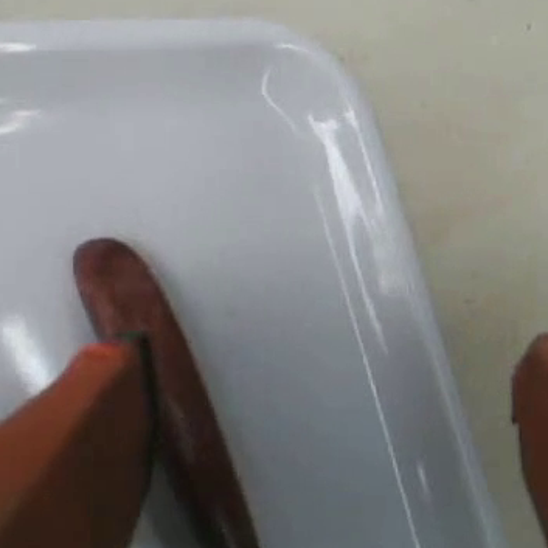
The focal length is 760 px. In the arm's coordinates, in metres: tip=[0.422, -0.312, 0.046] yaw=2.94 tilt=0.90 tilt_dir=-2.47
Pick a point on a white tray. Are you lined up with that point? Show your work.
White tray: pixel (216, 145)
Going straight down, the gripper lands at: (220, 391)
Error right in the image ~ 0.004 m
Error up in the image ~ 0.055 m
Image right, in the arm's axes = (cos(yaw), sin(yaw)) = (cos(2.94), sin(2.94)) = (-0.980, 0.200)
Image up, in the arm's axes = (-sin(yaw), cos(yaw)) = (-0.200, -0.980)
Move = error right * image right + error up * image up = 0.004 * (-0.980, 0.200) + 0.055 * (-0.200, -0.980) = (-0.015, -0.053) m
Goal = tip + move = (0.422, -0.312) + (-0.015, -0.053) = (0.407, -0.365) m
Length of the move = sqrt((-0.015)**2 + (-0.053)**2) = 0.055 m
Lined up (within 0.02 m)? 0.055 >= 0.02, so no
